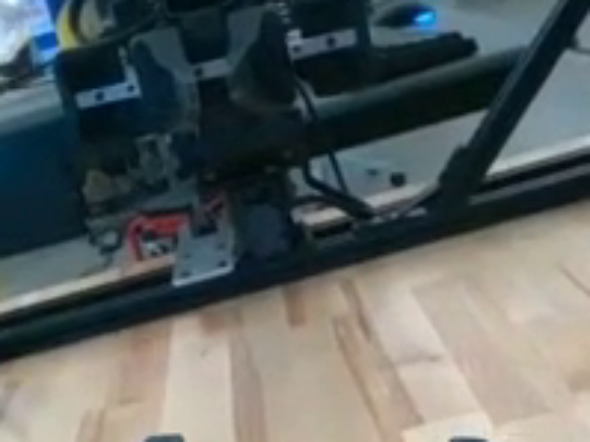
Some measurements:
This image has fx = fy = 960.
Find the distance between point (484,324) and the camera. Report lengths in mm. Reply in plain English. That's 456 millimetres.
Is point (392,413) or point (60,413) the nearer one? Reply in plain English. Point (392,413) is closer to the camera.
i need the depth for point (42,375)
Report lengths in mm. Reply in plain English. Roughly 520 millimetres from the viewpoint.
